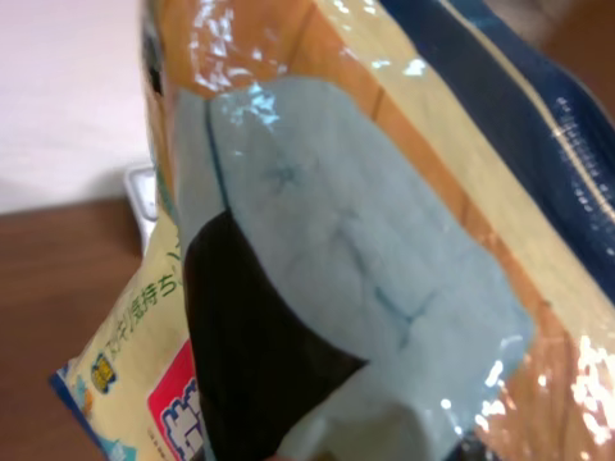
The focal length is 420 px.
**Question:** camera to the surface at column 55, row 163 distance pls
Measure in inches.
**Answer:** The depth is 22.3 in.

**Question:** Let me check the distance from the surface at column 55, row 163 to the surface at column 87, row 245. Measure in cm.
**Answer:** Roughly 12.6 cm.

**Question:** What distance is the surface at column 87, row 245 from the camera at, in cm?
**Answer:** It's about 59.9 cm away.

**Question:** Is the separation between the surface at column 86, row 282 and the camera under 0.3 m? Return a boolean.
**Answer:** False

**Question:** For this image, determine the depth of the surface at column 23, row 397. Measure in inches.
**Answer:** 17.9 in, roughly.

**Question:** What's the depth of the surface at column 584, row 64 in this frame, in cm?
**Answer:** It's 87.4 cm away.

